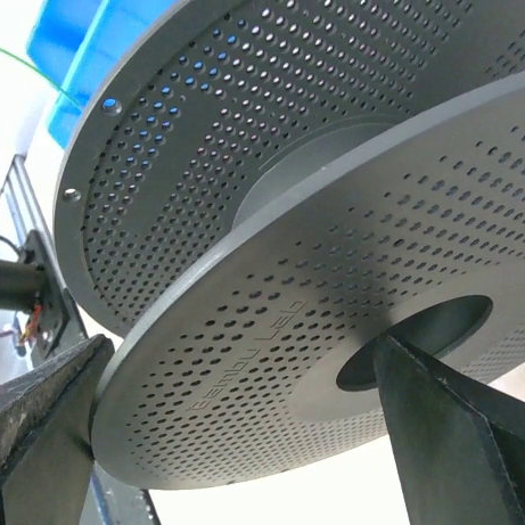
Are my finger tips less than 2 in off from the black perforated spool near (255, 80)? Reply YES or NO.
NO
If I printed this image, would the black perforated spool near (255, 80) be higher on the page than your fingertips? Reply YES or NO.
YES
